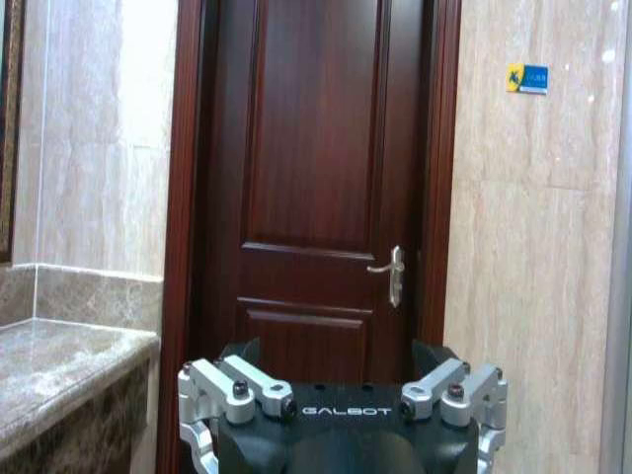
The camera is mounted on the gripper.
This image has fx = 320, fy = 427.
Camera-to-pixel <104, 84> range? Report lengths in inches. 36.8
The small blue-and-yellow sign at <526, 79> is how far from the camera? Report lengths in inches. 37.4
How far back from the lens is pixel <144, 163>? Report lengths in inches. 36.7
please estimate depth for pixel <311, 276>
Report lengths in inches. 40.6
